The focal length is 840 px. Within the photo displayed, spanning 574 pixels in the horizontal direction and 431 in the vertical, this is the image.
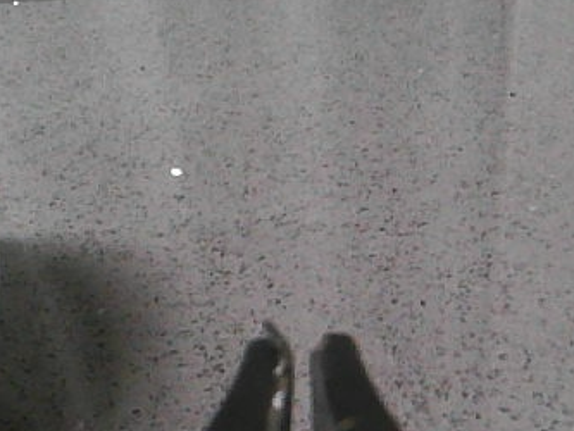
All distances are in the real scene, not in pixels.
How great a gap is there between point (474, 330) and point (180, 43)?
31.0 cm

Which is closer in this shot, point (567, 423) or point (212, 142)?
point (567, 423)

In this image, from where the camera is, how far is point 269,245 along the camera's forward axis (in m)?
0.375

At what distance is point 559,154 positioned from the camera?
414mm

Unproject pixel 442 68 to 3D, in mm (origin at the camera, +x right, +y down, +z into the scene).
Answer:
(92, -87, 494)

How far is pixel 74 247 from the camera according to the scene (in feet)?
1.269

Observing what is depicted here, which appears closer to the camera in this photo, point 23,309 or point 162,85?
point 23,309

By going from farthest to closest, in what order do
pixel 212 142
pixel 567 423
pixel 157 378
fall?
pixel 212 142, pixel 157 378, pixel 567 423

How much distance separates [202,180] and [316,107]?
0.283 ft

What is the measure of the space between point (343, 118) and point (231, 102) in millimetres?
68

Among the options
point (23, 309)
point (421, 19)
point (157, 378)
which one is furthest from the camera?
point (421, 19)

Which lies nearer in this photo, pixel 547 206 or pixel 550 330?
pixel 550 330

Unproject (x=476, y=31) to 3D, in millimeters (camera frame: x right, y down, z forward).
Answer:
(121, -117, 530)

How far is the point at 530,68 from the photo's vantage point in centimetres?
48.5

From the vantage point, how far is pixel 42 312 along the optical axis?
353 mm

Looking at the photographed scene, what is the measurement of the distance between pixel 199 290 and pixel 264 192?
0.236 feet

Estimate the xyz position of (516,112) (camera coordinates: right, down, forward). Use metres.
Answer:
(0.123, -0.055, 0.448)

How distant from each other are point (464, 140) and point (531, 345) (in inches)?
5.65

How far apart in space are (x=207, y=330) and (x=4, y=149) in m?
0.191

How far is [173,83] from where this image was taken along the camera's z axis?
19.96 inches

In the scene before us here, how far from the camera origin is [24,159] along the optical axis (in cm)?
45.0

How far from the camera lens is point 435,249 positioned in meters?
0.365

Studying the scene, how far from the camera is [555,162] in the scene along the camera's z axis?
0.408 meters
